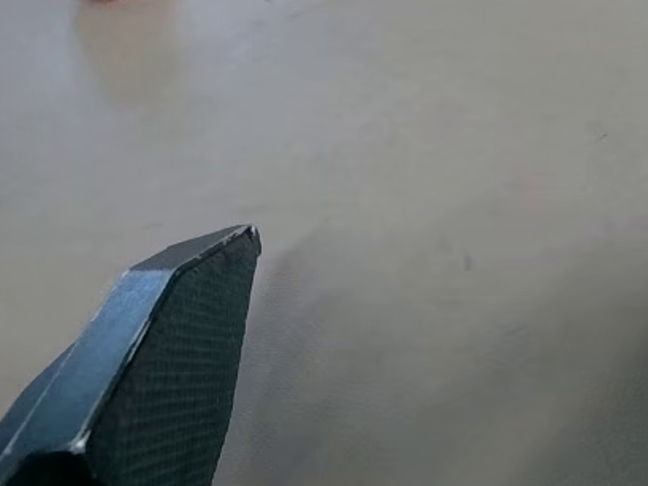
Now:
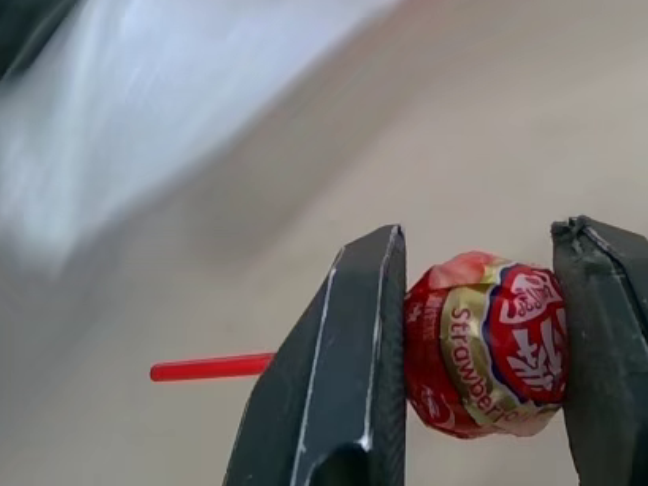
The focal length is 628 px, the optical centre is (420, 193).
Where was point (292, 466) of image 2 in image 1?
on the gripper
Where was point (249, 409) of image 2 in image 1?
on the gripper
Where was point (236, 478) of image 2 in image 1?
on the gripper
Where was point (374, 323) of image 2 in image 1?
on the gripper
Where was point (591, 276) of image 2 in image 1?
on the gripper
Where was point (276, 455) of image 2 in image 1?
on the gripper
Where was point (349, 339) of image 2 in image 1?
on the gripper
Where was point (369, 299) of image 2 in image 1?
on the gripper
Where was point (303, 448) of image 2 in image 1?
on the gripper
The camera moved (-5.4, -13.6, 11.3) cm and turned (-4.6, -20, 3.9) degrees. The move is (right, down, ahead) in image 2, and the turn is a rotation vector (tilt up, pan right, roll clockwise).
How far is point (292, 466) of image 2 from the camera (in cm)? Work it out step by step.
In image 1: it moves with the camera, so can't triangulate
Estimated depth ≈ 5.7 cm
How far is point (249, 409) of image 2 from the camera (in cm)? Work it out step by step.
In image 1: it moves with the camera, so can't triangulate
Estimated depth ≈ 6.4 cm
